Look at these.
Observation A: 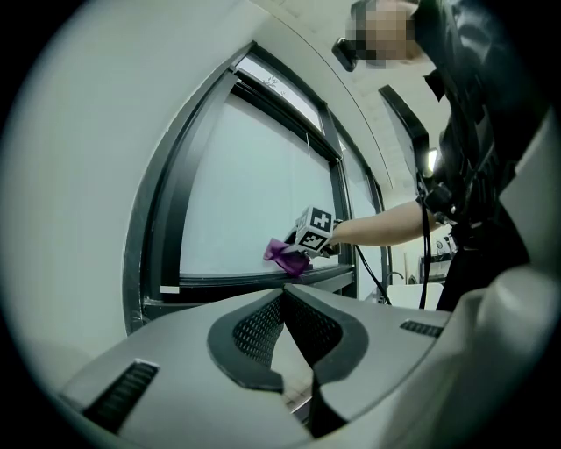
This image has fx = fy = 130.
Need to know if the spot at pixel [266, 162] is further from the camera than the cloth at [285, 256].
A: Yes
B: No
A
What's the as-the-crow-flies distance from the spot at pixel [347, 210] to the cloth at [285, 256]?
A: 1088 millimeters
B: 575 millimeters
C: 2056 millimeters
B
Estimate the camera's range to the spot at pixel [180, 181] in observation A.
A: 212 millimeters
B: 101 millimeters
A
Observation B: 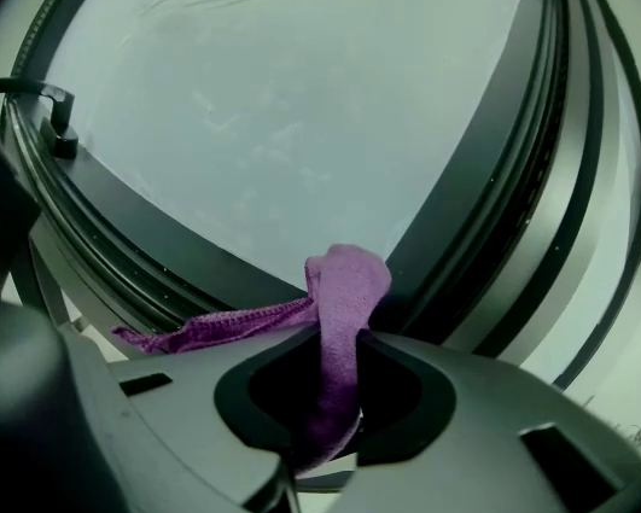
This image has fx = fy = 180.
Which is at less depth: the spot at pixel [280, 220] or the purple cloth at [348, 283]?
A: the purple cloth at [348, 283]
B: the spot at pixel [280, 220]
A
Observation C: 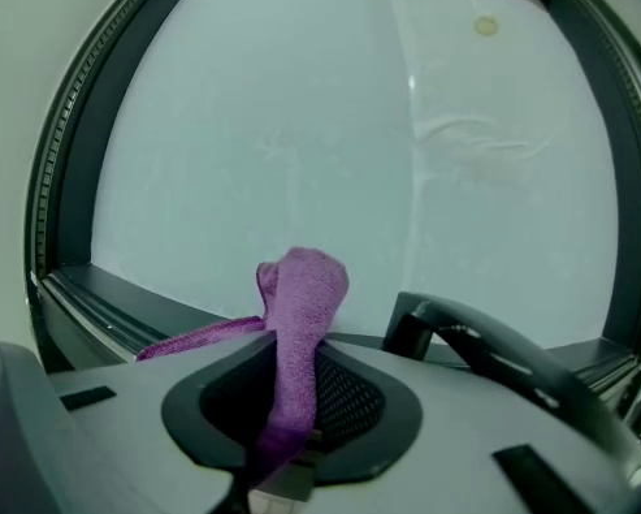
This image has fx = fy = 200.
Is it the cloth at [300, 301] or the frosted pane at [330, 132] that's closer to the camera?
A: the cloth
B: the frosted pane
A
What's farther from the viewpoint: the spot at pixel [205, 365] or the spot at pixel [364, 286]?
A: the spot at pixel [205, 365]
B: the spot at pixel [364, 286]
B
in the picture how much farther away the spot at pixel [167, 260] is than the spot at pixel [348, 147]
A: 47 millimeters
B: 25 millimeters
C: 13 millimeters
B
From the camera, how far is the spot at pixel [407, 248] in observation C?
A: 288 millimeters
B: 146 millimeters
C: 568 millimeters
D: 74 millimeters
B
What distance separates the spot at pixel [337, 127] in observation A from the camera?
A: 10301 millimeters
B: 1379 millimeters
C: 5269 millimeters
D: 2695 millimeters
B
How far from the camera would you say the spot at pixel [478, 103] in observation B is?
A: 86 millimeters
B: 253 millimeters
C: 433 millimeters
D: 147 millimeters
A
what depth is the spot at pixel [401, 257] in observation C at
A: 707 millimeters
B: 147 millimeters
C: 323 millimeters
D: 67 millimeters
B
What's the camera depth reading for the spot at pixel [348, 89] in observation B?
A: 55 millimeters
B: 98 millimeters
B
